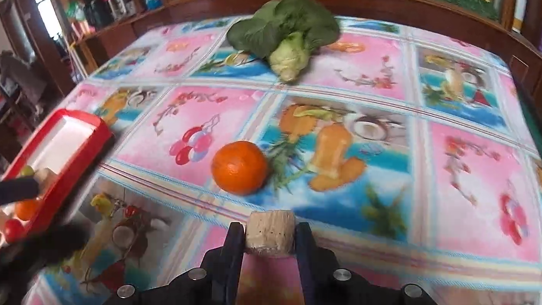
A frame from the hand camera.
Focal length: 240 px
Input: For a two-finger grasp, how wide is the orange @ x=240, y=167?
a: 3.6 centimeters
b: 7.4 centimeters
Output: a
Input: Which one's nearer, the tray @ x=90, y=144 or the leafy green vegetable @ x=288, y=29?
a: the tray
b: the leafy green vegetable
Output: a
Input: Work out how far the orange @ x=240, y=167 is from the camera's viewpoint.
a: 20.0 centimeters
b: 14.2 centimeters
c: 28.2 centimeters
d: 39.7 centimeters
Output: b
